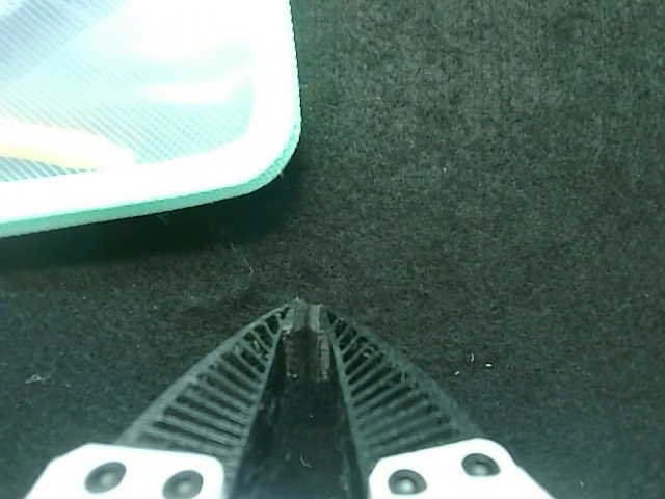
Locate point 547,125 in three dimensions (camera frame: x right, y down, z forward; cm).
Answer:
(7.0, -4.4, 16.5)

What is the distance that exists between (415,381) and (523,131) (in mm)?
106

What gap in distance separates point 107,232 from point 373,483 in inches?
5.26

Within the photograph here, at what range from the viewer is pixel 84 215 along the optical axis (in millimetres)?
151

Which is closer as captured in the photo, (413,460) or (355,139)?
(413,460)

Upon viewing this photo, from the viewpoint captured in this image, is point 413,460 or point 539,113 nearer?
point 413,460

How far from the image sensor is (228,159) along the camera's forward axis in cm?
15.3

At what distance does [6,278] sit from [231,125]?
94 mm

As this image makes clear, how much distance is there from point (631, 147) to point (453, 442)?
13.1 centimetres

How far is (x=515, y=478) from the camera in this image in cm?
7.4

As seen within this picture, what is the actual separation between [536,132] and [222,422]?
0.454ft

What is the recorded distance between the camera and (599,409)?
0.484ft

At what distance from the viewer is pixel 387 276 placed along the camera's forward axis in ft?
0.518

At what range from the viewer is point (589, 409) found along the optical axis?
0.148 m

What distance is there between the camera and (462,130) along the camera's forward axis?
0.166m

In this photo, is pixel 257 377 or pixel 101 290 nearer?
pixel 257 377

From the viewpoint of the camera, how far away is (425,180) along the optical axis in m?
0.163

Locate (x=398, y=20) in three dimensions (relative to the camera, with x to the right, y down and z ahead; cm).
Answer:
(1.9, -8.5, 17.5)

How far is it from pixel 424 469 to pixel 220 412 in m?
0.041

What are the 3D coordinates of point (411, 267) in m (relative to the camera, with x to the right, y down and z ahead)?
(0.022, 0.006, 0.158)

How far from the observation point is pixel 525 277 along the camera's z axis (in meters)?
0.156
